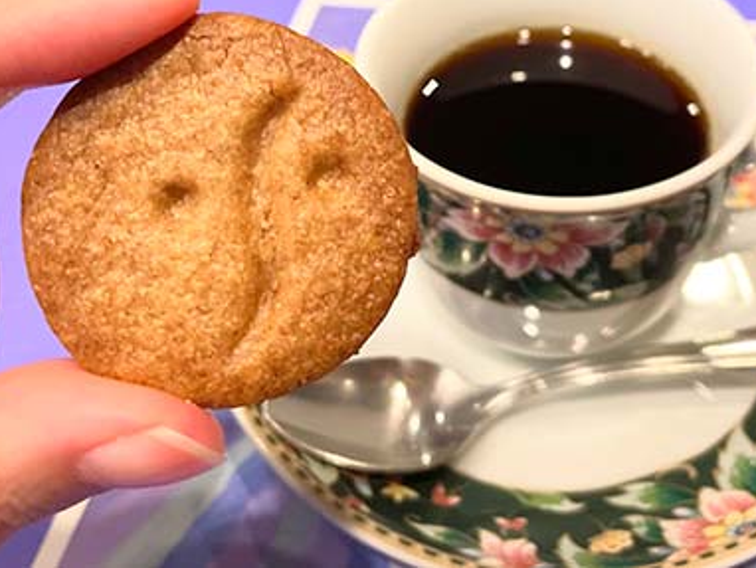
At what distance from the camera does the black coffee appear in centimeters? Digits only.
33.9
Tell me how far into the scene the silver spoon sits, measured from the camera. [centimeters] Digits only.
30.5
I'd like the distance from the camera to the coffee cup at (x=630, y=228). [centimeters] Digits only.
29.5
